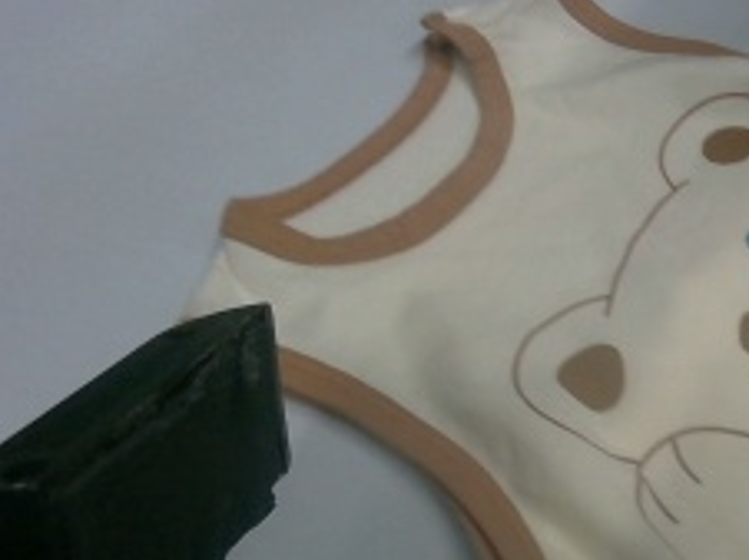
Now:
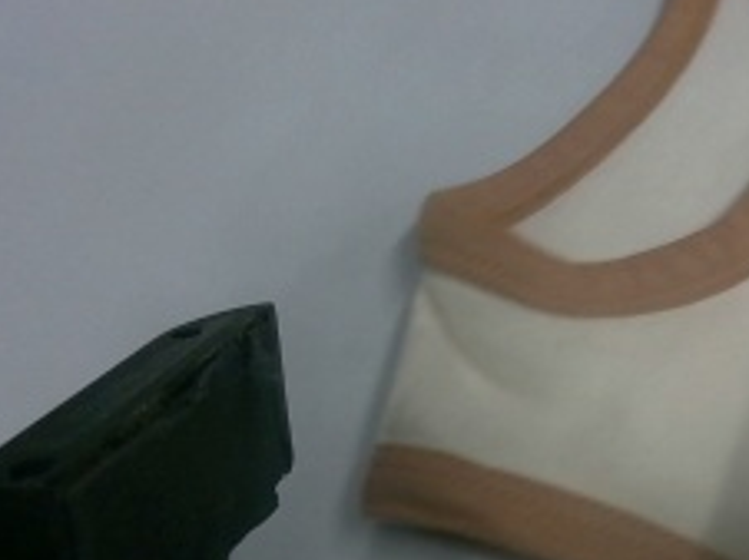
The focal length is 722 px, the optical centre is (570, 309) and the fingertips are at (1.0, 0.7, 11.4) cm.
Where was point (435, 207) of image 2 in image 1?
[235, 206]
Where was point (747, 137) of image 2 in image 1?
[438, 169]
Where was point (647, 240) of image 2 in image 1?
[360, 226]
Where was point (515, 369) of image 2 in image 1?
[266, 289]
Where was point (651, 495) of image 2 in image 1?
[330, 352]
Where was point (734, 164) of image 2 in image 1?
[425, 184]
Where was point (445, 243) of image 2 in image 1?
[239, 225]
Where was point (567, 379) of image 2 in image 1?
[295, 294]
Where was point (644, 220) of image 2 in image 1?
[362, 215]
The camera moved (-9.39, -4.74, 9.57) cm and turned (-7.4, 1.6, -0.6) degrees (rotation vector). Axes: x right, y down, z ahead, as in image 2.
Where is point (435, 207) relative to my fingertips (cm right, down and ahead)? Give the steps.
Match in image 1: (235, 206)
Lens distortion: small
With the camera's turn undone = (235, 206) rotated by (7.4, -1.6, 0.6) degrees = (202, 103)
Disparity in x = 202 - 435 = -233 px
Pixels from centre = 202 - 570 = -368 px
Depth = (focal length * move right - pixels from centre * move ahead) / disparity = (722 * (-9.39) - (-368) * 9.57) / (-233) = (-6779.58 - (-3521.76)) / (-233) = -3257.82 / (-233) = 14.0 cm
Right of the camera = (x - centre x) * depth / focal length = (435 - 570) * 14.0 / 722 = -2.6 cm
Down from the camera = (y - centre y) * depth / focal length = (207 - 309) * 14.0 / 722 = -2.0 cm
Offset = (right, down, depth) - fingertips = (-2.6, -2.0, 14.0) - (1.0, 0.7, 11.4) = (-3.6, -2.7, 2.6) cm
Is that point where the fingertips would close? no
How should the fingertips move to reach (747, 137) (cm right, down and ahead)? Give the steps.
Match in image 1: (438, 169)
Lens distortion: small
With the camera's turn undone = (438, 169) rotated by (7.4, -1.6, 0.6) degrees = (414, 67)
Disparity in x = 414 - 747 = -333 px
Pixels from centre = 414 - 570 = -156 px
Depth = (focal length * move right - pixels from centre * move ahead) / disparity = (722 * (-9.39) - (-156) * 9.57) / (-333) = (-6779.58 - (-1492.92)) / (-333) = -5286.66 / (-333) = 15.9 cm
Right of the camera = (x - centre x) * depth / focal length = (747 - 570) * 15.9 / 722 = 3.9 cm
Down from the camera = (y - centre y) * depth / focal length = (137 - 309) * 15.9 / 722 = -3.8 cm
Offset = (right, down, depth) - fingertips = (3.9, -3.8, 15.9) - (1.0, 0.7, 11.4) = (2.9, -4.5, 4.5) cm
Is that point where the fingertips would close? no
